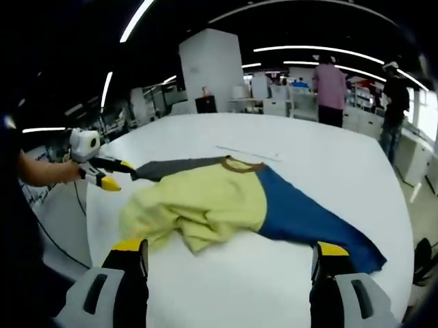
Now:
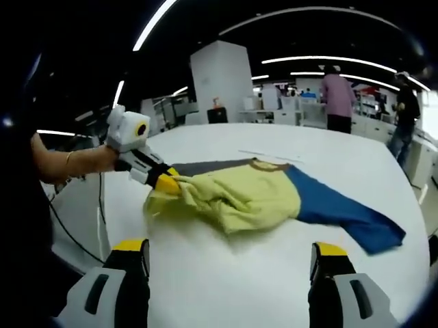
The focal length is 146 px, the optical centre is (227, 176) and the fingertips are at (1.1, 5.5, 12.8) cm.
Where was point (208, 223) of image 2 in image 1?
[171, 233]
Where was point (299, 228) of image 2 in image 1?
[262, 244]
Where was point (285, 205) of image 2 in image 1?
[249, 215]
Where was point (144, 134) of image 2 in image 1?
[96, 145]
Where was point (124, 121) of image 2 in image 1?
[80, 139]
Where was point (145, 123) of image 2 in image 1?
[95, 137]
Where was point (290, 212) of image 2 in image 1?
[253, 225]
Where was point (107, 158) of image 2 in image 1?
[73, 168]
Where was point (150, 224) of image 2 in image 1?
[124, 231]
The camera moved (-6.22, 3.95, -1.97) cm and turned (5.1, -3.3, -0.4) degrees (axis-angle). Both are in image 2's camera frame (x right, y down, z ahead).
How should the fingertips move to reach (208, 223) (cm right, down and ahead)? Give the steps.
Match in image 1: (171, 233)
Lens distortion: too large to triangulate
Depth by eye: about 27.2 cm
Right of the camera: about -3.7 cm
Down from the camera: about 9.2 cm
Offset = (right, down, depth) - fingertips = (-3.7, 9.2, 27.2) - (1.1, 5.5, 12.8) = (-4.8, 3.7, 14.4) cm
Between the fingers? no
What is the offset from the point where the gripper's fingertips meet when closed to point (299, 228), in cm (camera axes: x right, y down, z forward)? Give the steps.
Match in image 1: (262, 244)
Lens distortion: large, but it has little effect on this depth
Without the rotation = (262, 244) rotated by (-5.1, 3.3, 0.4) degrees = (272, 262)
Parallax in y = 262 - 228 = 34 px
Pixels from centre = 262 - 176 = 86 px
Depth = (focal length * move down - pixels from centre * move ahead) / parallax = (146 * 3.95 - 86 * (-1.97)) / 34 = (576.7 - (-169.42)) / 34 = 746.12 / 34 = 21.9 cm
Right of the camera: about 12.6 cm
Down from the camera: about 9.1 cm
Offset = (right, down, depth) - fingertips = (12.6, 9.1, 21.9) - (1.1, 5.5, 12.8) = (11.5, 3.6, 9.1) cm
Between the fingers? no
